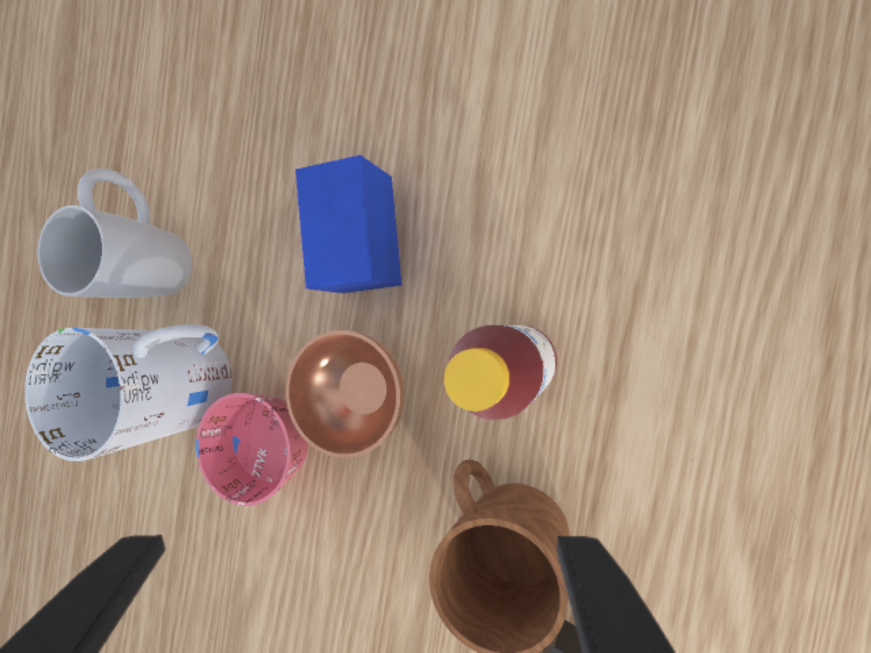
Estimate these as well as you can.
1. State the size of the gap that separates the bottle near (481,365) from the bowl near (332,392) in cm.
5.6 centimeters
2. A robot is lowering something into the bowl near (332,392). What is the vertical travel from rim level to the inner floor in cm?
3.7 centimeters
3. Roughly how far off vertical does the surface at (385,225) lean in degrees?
0 degrees
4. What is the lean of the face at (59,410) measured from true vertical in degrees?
2 degrees
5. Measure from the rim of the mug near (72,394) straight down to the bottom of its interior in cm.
11.3 centimeters
